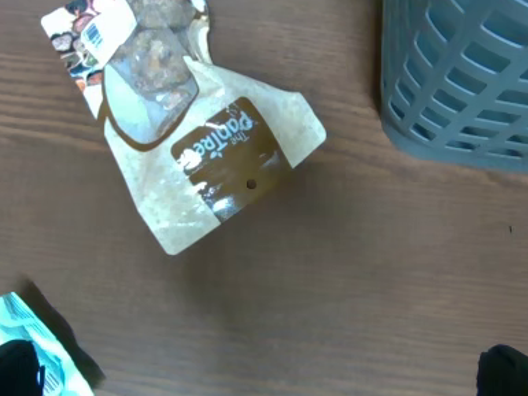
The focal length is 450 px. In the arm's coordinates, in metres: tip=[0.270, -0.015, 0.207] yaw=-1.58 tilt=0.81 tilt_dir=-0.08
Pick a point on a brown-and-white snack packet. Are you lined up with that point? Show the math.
Brown-and-white snack packet: at (210, 133)
Spot straight below the gripper: (232, 371)
Gap right in the image ≈ -0.022 m
Gap up in the image ≈ 0.159 m
Image right, in the arm's axes = (cos(yaw), sin(yaw)) = (cos(-1.58), sin(-1.58)) = (-0.009, -1.000)
Image up, in the arm's axes = (-sin(yaw), cos(yaw)) = (1.000, -0.009)
Move = gap right · image right + gap up · image up = -0.022 · (-0.009, -1.000) + 0.159 · (1.000, -0.009) = (0.159, 0.021) m
New position = tip + move = (0.270, -0.015) + (0.159, 0.021) = (0.429, 0.006) m
Distance to move = √(0.159² + 0.021²) = 0.160 m
Lined up (within 0.02 m)? 0.160 ≥ 0.02, so no
